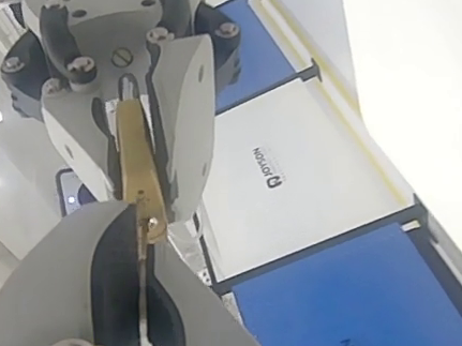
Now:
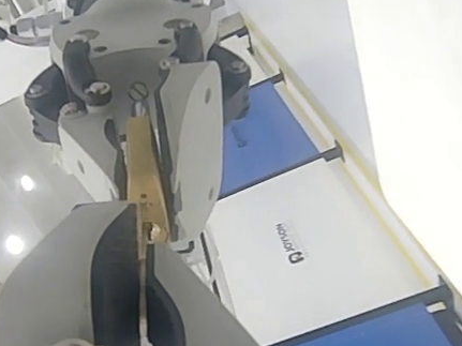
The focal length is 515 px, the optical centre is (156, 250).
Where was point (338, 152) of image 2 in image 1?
[315, 71]
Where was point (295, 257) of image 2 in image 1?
[273, 181]
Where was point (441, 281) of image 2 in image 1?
[415, 200]
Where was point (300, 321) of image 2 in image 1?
[279, 245]
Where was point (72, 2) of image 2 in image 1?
out of view
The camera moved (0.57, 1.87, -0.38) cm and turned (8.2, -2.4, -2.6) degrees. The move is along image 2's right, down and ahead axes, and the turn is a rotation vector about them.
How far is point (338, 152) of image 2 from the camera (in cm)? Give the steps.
Same point in image 1: (315, 71)
Lens distortion: small
With the camera's turn undone = (315, 71) rotated by (-8.2, 2.4, 2.6) degrees = (339, 156)
Parallax in y = 156 - 152 = 4 px, too small to triangulate
Depth by eye ≈ 358.7 cm
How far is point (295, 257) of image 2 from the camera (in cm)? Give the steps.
Same point in image 1: (273, 181)
Lens distortion: small
With the camera's turn undone = (273, 181) rotated by (-8.2, 2.4, 2.6) degrees = (296, 261)
Parallax in y = 261 - 257 = 4 px, too small to triangulate
Depth by eye ≈ 311.7 cm
